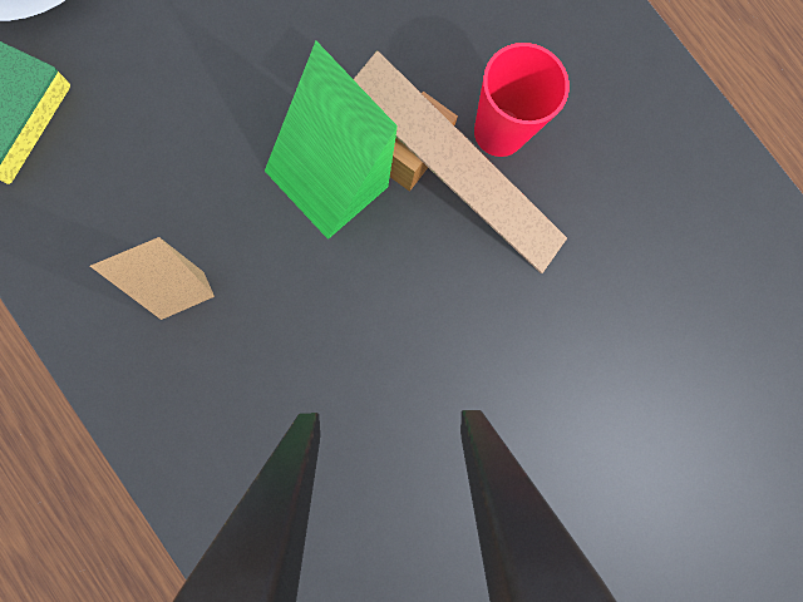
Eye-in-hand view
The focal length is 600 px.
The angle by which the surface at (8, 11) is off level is 26 degrees.
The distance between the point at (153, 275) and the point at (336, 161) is 16.3 cm.
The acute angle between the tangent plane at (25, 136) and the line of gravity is 1 degree.
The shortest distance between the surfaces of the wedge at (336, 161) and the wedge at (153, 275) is 9.9 cm.
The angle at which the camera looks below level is 80 degrees.
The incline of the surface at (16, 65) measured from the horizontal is 0 degrees.
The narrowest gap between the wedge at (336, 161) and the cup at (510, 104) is 8.4 cm.
